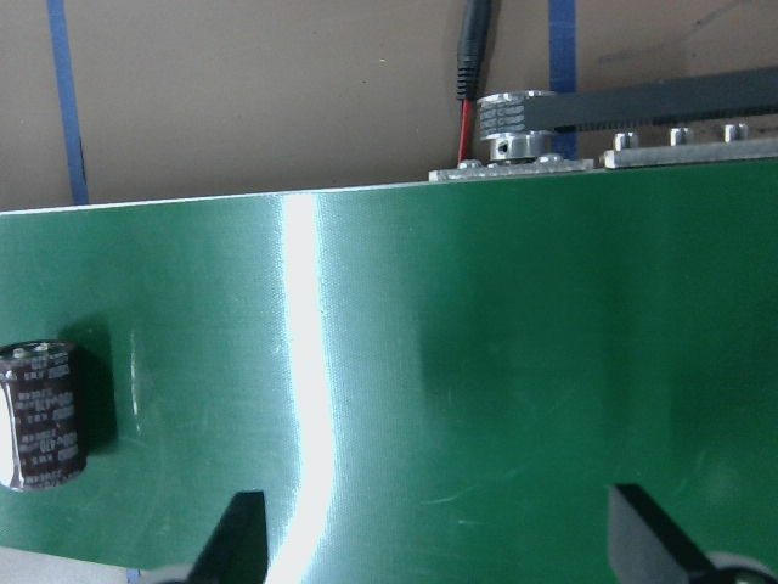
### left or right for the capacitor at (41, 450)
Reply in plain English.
Going by the photo, left.

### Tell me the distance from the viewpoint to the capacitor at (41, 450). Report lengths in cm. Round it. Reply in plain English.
21 centimeters or so.

